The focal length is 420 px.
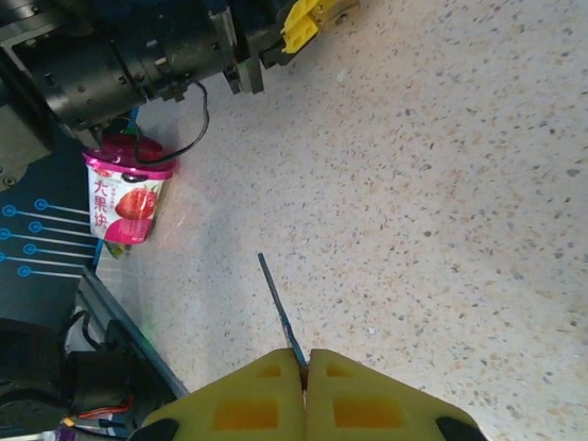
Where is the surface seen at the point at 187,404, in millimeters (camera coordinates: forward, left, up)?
(68, 18, -30)

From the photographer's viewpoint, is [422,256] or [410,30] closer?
[422,256]

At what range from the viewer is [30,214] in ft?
2.132

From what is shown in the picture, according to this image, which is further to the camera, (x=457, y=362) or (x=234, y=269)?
(x=234, y=269)

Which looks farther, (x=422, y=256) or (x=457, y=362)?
(x=422, y=256)

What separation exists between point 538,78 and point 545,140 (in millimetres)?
31

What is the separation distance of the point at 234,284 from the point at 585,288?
9.90 inches

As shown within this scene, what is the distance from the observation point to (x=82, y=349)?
0.631m

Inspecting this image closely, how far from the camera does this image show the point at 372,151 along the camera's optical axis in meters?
0.257

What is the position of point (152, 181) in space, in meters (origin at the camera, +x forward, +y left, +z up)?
(0.461, 0.156, 0.043)

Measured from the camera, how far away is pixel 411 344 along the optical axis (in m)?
0.211

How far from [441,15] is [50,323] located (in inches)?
28.97

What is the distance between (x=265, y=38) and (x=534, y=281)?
0.634 ft

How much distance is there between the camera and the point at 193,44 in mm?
241

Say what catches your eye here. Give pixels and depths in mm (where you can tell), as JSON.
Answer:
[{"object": "pink yogurt cup", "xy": [126, 199], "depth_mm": 461}, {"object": "key", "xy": [282, 316]}]

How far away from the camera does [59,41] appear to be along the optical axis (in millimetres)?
226

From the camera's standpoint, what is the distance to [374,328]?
0.231 m

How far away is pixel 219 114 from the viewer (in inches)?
16.92
